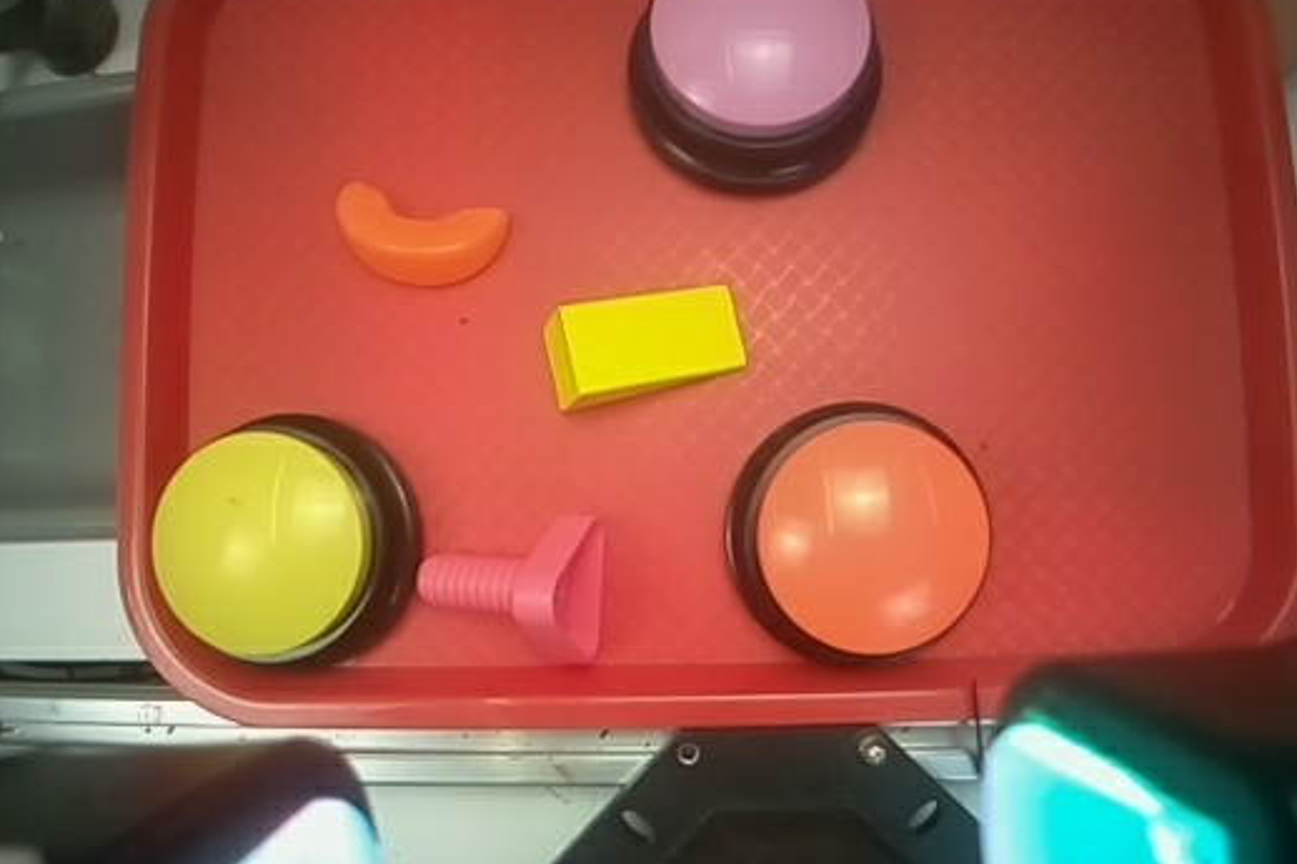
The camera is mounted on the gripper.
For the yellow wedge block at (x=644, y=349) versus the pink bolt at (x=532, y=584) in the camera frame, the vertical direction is up.
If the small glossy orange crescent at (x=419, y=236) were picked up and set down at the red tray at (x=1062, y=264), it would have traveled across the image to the right.
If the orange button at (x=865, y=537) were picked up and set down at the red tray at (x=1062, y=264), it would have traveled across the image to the right.
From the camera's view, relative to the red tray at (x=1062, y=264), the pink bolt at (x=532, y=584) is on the left.
